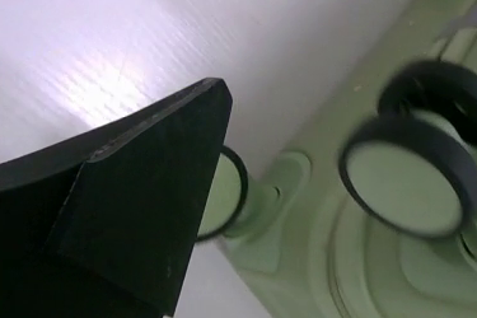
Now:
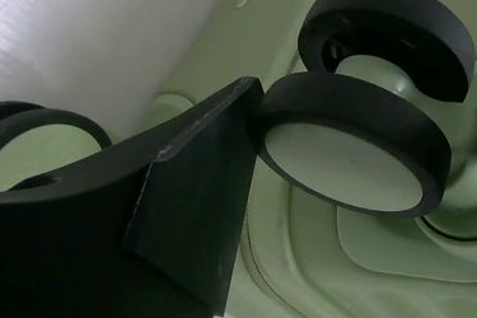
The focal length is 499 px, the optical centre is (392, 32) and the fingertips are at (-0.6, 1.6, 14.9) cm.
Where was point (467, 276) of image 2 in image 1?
out of view
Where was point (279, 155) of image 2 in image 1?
[354, 178]
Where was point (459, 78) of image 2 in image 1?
out of view
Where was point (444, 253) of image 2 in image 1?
out of view
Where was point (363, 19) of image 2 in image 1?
[429, 83]
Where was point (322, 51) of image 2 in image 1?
[395, 105]
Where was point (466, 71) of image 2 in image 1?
out of view
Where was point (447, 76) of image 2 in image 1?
out of view
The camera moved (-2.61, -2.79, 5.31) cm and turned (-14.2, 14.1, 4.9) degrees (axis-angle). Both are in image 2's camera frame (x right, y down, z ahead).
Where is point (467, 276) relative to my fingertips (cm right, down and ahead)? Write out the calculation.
Match in image 1: out of view, so can't triangulate
Depth ≈ 15.7 cm
Right of the camera = (x - centre x) * depth / focal length = (467 - 392) * 15.7 / 499 = 2.4 cm
Down from the camera = (y - centre y) * depth / focal length = (276 - 32) * 15.7 / 499 = 7.7 cm
Offset = (right, down, depth) - fingertips = (2.4, 7.7, 15.7) - (-0.6, 1.6, 14.9) = (3.0, 6.1, 0.8) cm
Between the fingers? no
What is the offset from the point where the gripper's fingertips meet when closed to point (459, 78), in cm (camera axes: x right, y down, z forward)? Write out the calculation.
Match in image 1: out of view, so can't triangulate
Depth ≈ 13.9 cm
Right of the camera = (x - centre x) * depth / focal length = (459 - 392) * 13.9 / 499 = 1.9 cm
Down from the camera = (y - centre y) * depth / focal length = (78 - 32) * 13.9 / 499 = 1.3 cm
Offset = (right, down, depth) - fingertips = (1.9, 1.3, 13.9) - (-0.6, 1.6, 14.9) = (2.5, -0.3, -1.0) cm
Between the fingers? maybe
